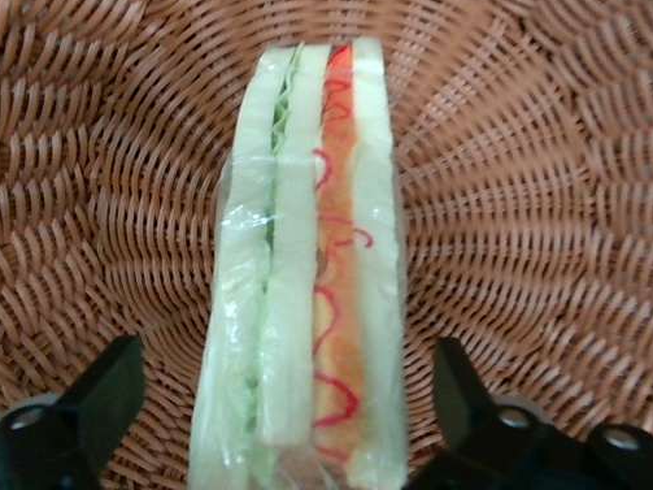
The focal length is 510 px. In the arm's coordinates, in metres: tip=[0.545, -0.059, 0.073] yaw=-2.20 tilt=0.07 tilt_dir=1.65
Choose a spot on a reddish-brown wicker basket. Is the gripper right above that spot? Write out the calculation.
Reddish-brown wicker basket: pixel (554, 27)
Where the gripper would land: (291, 346)
Gap right in the picture ≈ 0.095 m
Gap up in the picture ≈ 0.102 m
Picture right, in the arm's axes = (cos(yaw), sin(yaw)) = (cos(-2.20), sin(-2.20)) = (-0.589, -0.808)
Picture up, in the arm's axes = (-sin(yaw), cos(yaw)) = (0.808, -0.589)
Move = gap right * picture right + gap up * picture up = 0.095 * (-0.589, -0.808) + 0.102 * (0.808, -0.589) = (0.026, -0.137) m
New position = tip + move = (0.545, -0.059) + (0.026, -0.137) = (0.571, -0.196) m
Length of the move = sqrt(0.026^2 + (-0.137)^2) = 0.139 m
Lined up (within 0.02 m)? 0.139 >= 0.02, so no
